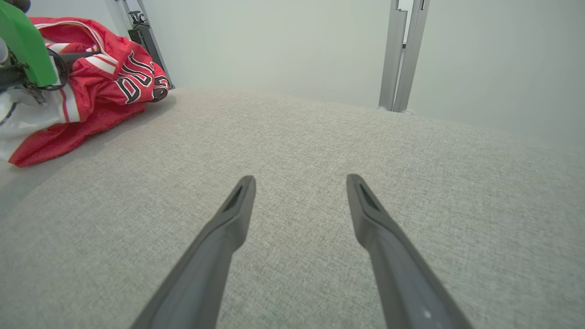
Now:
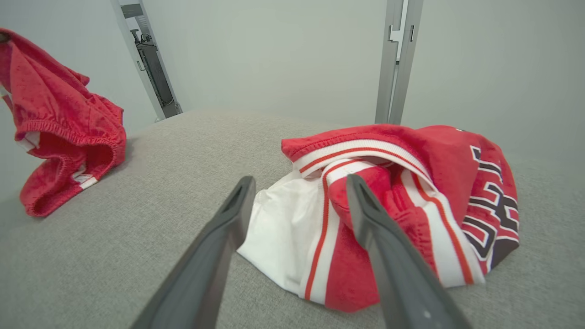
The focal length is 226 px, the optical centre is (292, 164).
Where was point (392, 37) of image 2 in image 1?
[400, 7]
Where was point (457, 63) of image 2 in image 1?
[475, 34]
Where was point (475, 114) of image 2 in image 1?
[493, 95]
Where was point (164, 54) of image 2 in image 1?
[157, 31]
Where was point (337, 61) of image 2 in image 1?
[338, 35]
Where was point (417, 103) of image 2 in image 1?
[426, 83]
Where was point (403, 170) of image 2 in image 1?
moved
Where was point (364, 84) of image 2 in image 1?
[368, 60]
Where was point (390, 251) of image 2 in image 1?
on the gripper
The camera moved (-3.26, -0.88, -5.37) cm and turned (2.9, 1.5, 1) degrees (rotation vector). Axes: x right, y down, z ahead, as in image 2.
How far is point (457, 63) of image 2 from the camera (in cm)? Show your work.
Match in image 1: (475, 34)
Lens distortion: too large to triangulate
Depth by eye: about 52.0 cm
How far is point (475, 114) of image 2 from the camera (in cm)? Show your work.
Match in image 1: (493, 95)
Lens distortion: too large to triangulate
Depth by eye: about 55.2 cm
